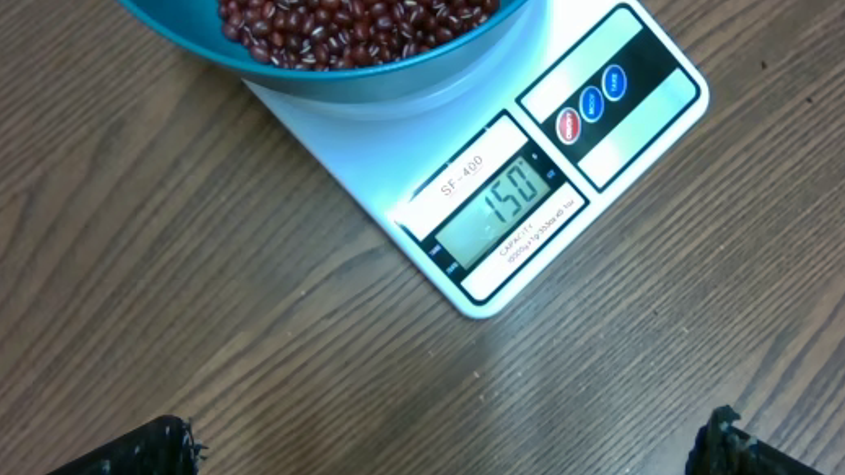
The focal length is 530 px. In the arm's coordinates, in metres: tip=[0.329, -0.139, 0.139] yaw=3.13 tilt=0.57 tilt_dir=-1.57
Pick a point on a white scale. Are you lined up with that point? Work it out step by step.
White scale: pixel (484, 165)
Where the gripper would land: (451, 372)
Gap right in the image ≈ 0.013 m
Gap up in the image ≈ 0.089 m
Image right, in the arm's axes = (cos(yaw), sin(yaw)) = (cos(3.13), sin(3.13)) = (-1.000, 0.012)
Image up, in the arm's axes = (-sin(yaw), cos(yaw)) = (-0.012, -1.000)
Move = gap right × image right + gap up × image up = 0.013 × (-1.000, 0.012) + 0.089 × (-0.012, -1.000) = (-0.014, -0.089) m
Goal = tip + move = (0.329, -0.139) + (-0.014, -0.089) = (0.315, -0.228) m
Length of the move = √((-0.014)² + (-0.089)²) = 0.090 m
Lined up (within 0.02 m)? 0.090 ≥ 0.02, so no
